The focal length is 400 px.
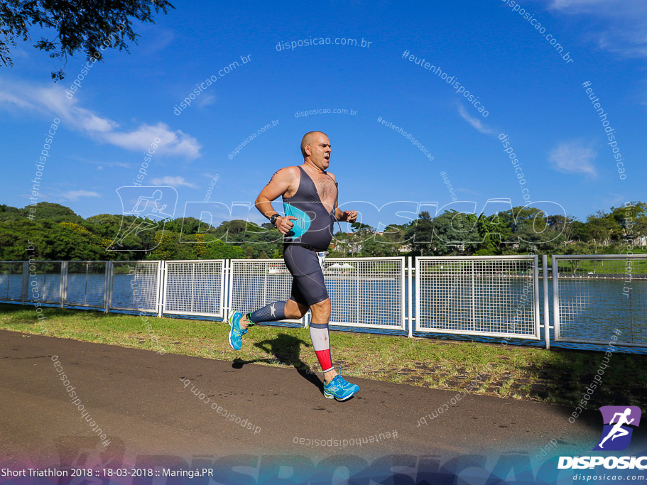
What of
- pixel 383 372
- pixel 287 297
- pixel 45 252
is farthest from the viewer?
pixel 45 252

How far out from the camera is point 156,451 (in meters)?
2.45

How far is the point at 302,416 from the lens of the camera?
10.5 ft

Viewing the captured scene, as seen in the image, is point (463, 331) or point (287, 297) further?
point (287, 297)

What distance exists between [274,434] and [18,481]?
1.43 m

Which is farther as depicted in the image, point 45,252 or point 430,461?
point 45,252

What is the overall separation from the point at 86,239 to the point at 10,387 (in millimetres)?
67589

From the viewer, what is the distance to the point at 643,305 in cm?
568

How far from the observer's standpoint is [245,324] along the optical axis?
4.37m

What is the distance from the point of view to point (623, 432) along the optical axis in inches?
110

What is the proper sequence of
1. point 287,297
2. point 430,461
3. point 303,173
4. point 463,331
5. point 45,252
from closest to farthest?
point 430,461
point 303,173
point 463,331
point 287,297
point 45,252

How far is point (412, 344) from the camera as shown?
22.6 feet

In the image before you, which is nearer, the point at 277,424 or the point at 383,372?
the point at 277,424

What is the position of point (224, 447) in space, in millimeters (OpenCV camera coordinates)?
(-631, 1309, 2552)

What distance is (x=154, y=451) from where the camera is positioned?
2.45m

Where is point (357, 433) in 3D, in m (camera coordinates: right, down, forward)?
(0.24, 1.35, 2.80)

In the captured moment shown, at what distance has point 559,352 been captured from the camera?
597 cm

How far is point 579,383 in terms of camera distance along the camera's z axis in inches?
166

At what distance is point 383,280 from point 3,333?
25.6 ft

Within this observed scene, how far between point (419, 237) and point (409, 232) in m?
1.77

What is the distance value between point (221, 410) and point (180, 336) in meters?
4.85

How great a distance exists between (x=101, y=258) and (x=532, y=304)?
66.6 metres

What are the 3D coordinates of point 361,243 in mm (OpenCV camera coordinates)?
(1305, 48, 13673)
